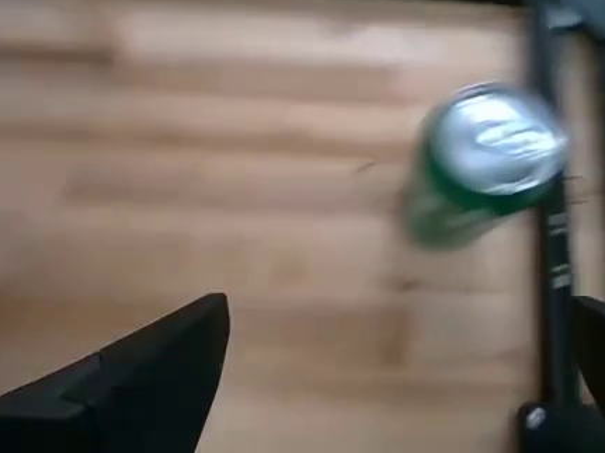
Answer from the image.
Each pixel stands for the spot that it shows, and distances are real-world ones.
1. For the log: distance between pixel (25, 101) and pixel (507, 115)? Tell me briefly.
From pixel (25, 101) to pixel (507, 115) it is 337 millimetres.
2. For the log: distance between pixel (86, 185) and pixel (538, 307)? Tell me briefly.
From pixel (86, 185) to pixel (538, 307) it is 327 millimetres.
3. For the log: distance between pixel (193, 386) and pixel (369, 58)? Tell me briefly.
From pixel (193, 386) to pixel (369, 58) it is 313 millimetres.
4. Are the camera and pixel (507, 115) separated by more than 300 millimetres? Write 1 for yes and 0 for no.
0
5. What's the distance to pixel (193, 386) from the camera position? Tell me briefly.
The distance from the camera to pixel (193, 386) is 90 millimetres.
6. camera to pixel (538, 307) distance pls
Tell me briefly.
In camera coordinates, pixel (538, 307) has a depth of 295 millimetres.
7. More than 200 millimetres between the camera and pixel (25, 101)? Write 1 for yes and 0 for no.
1
